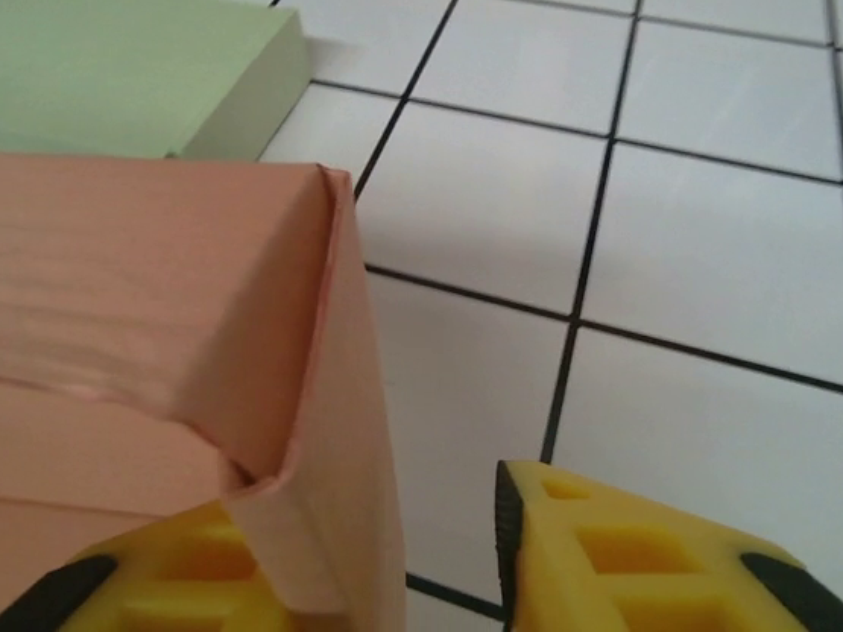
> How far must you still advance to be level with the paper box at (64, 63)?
19.6cm
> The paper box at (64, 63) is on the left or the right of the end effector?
Left
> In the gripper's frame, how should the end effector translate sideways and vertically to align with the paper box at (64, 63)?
15.0cm to the left, 4.0cm up
